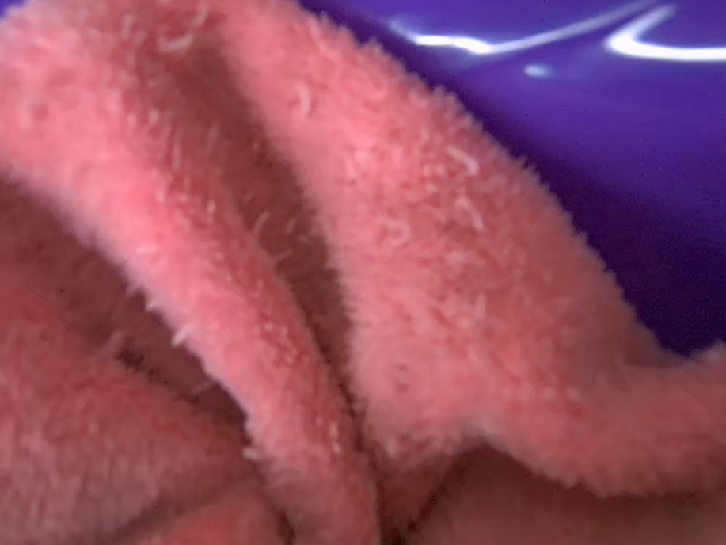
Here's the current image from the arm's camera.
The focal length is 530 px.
The camera is separated from the spot at (490, 131) by 6.4 centimetres.
The spot at (203, 541) sits 6.3 centimetres from the camera.
The range from the camera to the spot at (139, 71) is 5.4 centimetres.
The estimated distance from the spot at (284, 524) to the spot at (203, 541) is 1.1 centimetres.
The spot at (475, 434) sits 6.8 centimetres from the camera.
The distance separating the spot at (271, 81) and the spot at (139, 71) is roughly 1.5 centimetres.
The estimated depth of the spot at (164, 257) from the camera is 5.8 centimetres.
